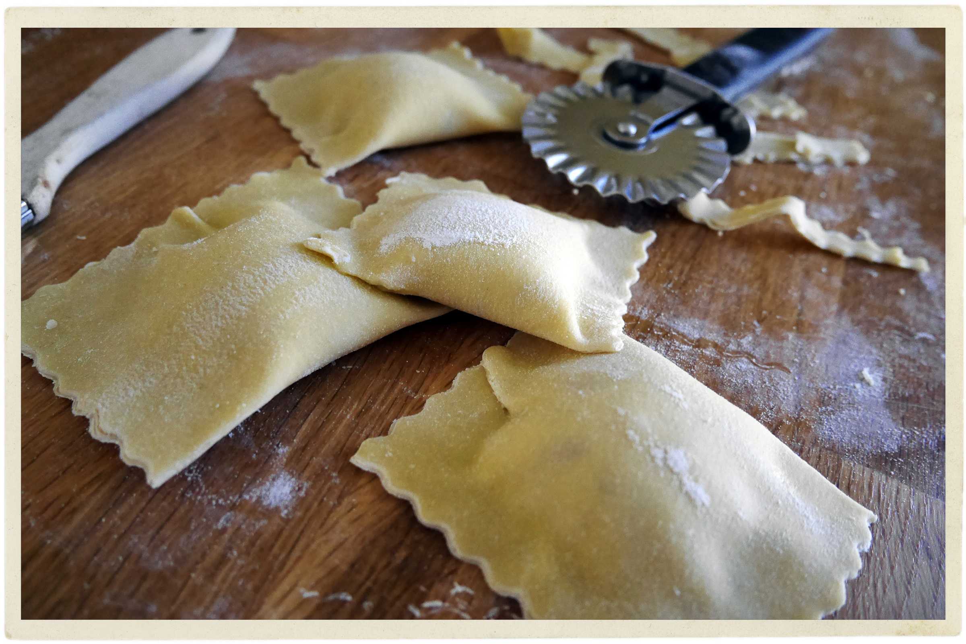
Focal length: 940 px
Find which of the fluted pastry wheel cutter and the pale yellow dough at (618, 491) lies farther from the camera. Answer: the fluted pastry wheel cutter
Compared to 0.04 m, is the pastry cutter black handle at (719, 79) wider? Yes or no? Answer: no
